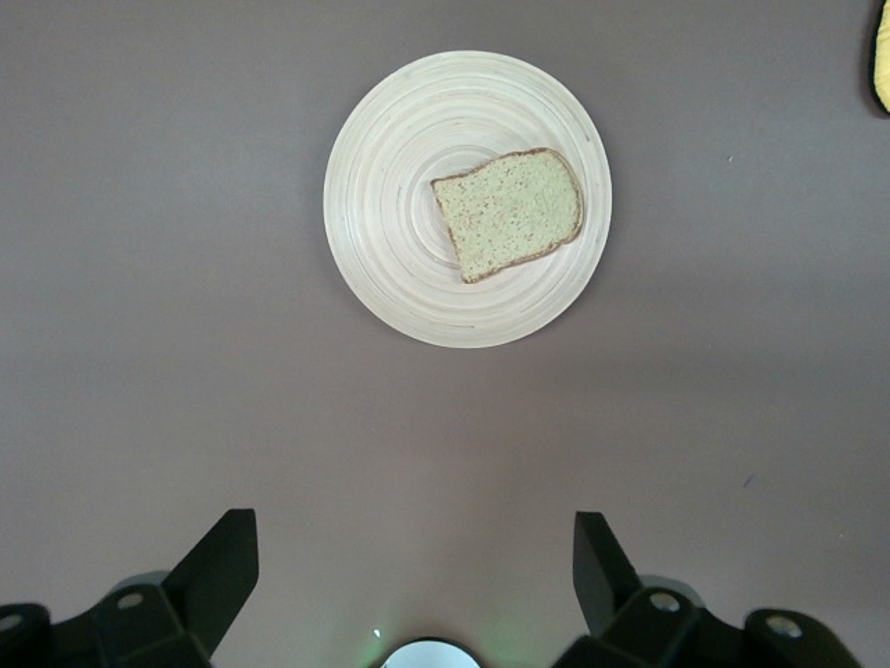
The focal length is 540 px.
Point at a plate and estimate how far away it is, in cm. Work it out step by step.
Location: (455, 110)
Endpoints: (467, 52), (467, 347)
Size in the image = 347 - 52 = 295 px
Real size ≈ 30.1 cm
Distance from the camera = focal length * real size / size in the image = 540 * 30.1 / 295 = 55.1 cm
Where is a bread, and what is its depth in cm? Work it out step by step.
Location: (511, 209)
Endpoints: (448, 233), (579, 186)
Size in the image = sqrt((579 - 448)^2 + (233 - 186)^2) = 139 px
Real size ≈ 14.4 cm
Distance from the camera = focal length * real size / size in the image = 540 * 14.4 / 139 = 55.9 cm
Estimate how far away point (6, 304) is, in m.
0.654
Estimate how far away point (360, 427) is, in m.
0.665
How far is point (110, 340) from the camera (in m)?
0.657
